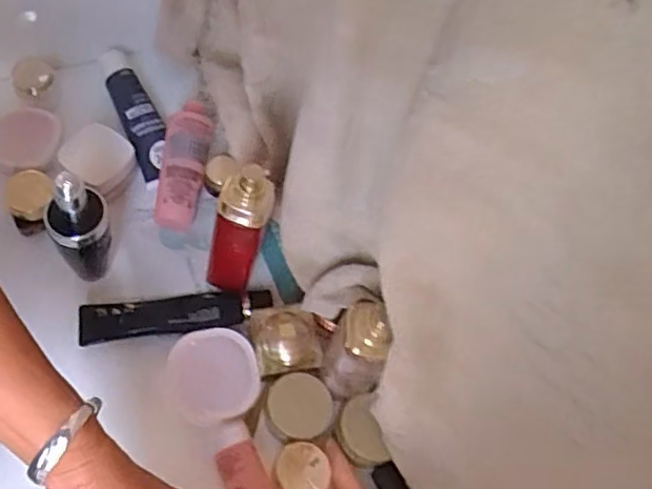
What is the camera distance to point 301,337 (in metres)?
0.501

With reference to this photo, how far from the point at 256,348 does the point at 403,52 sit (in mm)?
269

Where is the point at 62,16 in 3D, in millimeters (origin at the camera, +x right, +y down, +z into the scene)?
(-276, -241, 630)

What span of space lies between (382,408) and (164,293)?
19.9cm

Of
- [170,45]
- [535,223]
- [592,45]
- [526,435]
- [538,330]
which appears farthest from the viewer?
[170,45]

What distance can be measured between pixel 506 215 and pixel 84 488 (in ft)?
0.870

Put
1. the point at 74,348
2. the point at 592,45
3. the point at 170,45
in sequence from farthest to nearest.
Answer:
the point at 170,45 → the point at 74,348 → the point at 592,45

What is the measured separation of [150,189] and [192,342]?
0.506 ft

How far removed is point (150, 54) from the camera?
2.090 ft

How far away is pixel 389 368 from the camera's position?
42.5 centimetres

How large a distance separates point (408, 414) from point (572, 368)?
157 millimetres

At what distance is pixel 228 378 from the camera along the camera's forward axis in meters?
0.500

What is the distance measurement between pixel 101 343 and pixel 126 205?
0.419 ft

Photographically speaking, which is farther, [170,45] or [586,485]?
[170,45]

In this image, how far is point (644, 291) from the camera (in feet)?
0.867

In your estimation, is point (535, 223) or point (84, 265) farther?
point (84, 265)

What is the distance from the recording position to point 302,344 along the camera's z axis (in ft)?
1.634

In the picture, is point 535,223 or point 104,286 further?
point 104,286

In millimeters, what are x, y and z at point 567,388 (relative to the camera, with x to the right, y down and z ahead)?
(107, 65, 321)

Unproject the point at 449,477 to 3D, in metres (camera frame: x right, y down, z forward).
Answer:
(0.079, 0.155, 0.456)

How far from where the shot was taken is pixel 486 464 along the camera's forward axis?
41.7 cm

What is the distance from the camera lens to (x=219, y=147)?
589 mm

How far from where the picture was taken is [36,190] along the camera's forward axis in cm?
51.6
